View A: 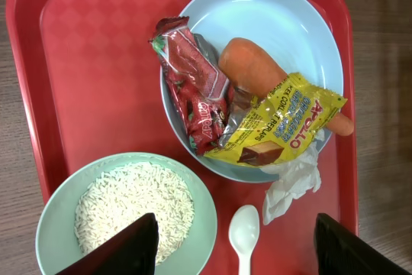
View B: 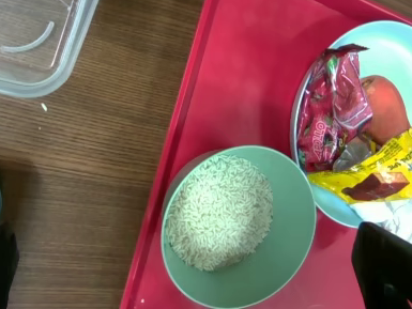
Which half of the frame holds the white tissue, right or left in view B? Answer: right
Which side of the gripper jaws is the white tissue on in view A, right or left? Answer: right
